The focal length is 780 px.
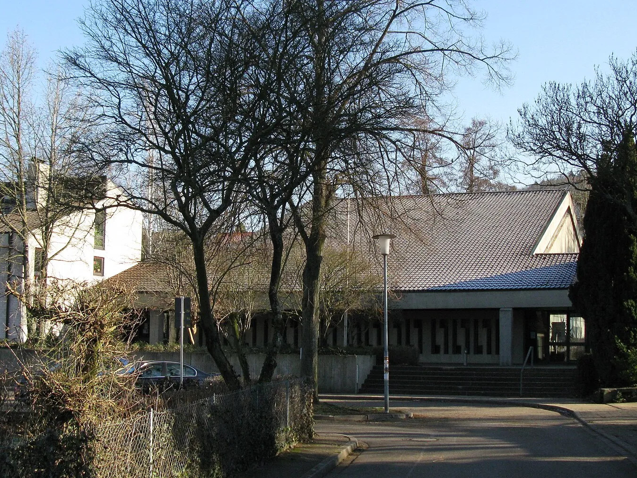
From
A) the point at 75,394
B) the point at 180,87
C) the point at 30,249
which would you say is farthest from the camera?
the point at 30,249

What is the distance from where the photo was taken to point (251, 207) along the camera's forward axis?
13.1 meters

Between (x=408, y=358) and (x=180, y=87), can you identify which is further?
(x=408, y=358)

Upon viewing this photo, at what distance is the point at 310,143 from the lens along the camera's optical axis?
36.4ft

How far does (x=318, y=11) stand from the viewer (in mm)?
10773

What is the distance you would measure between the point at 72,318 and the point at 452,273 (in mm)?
28428

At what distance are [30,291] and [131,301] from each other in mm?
1188

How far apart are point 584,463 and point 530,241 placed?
25.1 meters

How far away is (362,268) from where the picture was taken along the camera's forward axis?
30.5 m

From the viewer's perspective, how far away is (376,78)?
11.9 metres

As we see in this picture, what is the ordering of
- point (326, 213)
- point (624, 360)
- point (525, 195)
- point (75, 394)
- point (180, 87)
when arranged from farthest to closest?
point (525, 195) > point (624, 360) > point (326, 213) > point (180, 87) > point (75, 394)

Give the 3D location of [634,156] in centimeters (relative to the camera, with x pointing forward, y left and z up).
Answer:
(1529, -617, 160)

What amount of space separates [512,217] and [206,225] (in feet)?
102

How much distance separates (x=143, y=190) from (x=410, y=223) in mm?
8660

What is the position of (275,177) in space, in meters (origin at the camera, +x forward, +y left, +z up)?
(11.10, 0.60, 0.87)

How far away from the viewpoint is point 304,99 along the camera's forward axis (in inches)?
422

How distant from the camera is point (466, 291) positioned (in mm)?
32854

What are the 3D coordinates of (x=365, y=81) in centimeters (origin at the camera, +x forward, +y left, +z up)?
(1192, -72, 239)

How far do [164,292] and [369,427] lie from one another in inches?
674

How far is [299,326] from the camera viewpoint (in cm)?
3759

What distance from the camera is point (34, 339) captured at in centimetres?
902

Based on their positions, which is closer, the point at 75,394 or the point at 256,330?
the point at 75,394

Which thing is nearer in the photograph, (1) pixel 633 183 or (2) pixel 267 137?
(2) pixel 267 137
